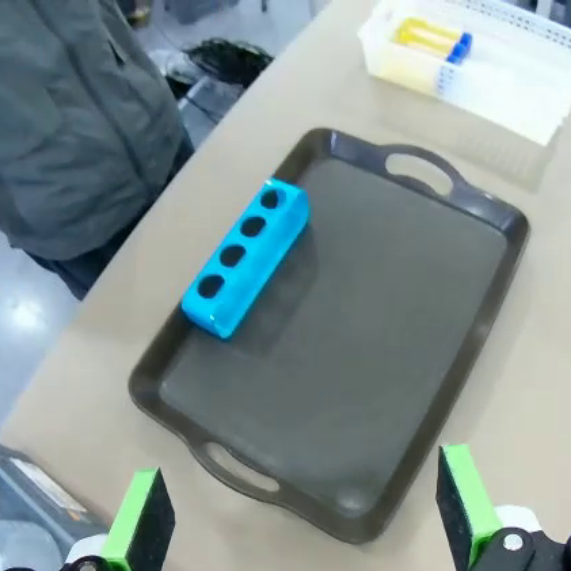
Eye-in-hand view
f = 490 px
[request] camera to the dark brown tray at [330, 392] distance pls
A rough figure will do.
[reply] Around 47 centimetres
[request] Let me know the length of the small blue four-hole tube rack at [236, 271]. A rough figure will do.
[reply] Around 18 centimetres
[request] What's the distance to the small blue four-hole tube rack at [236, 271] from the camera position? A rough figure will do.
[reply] Around 47 centimetres
